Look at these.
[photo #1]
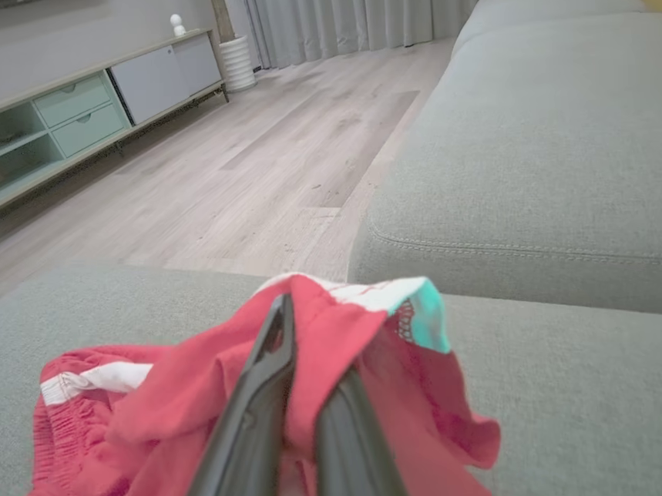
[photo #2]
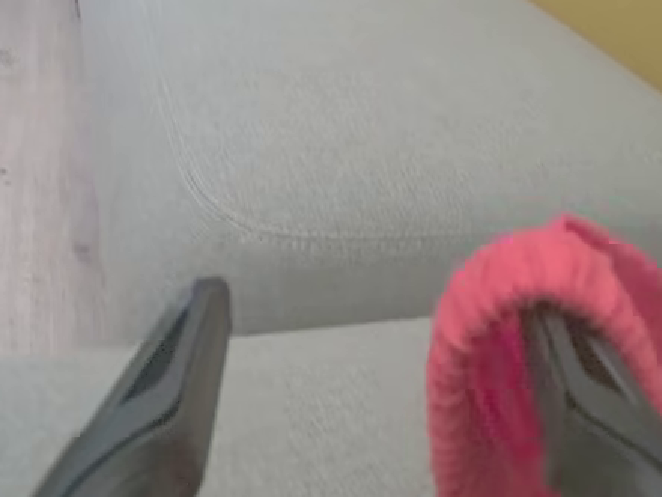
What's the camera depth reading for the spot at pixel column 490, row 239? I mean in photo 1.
It's roughly 40.7 cm from the lens.
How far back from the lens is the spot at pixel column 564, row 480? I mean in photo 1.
It's about 17.4 cm away.
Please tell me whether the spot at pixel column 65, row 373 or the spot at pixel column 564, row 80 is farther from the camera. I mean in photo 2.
I'd go with the spot at pixel column 564, row 80.
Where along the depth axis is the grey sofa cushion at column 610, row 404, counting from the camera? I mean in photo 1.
Maybe 20.5 cm.
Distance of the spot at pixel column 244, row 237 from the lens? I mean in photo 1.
117.8 cm from the camera.
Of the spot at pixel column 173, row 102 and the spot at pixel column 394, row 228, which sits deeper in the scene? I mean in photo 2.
Looks like the spot at pixel column 173, row 102.
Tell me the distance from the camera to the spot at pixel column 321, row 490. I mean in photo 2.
The depth is 24.6 cm.
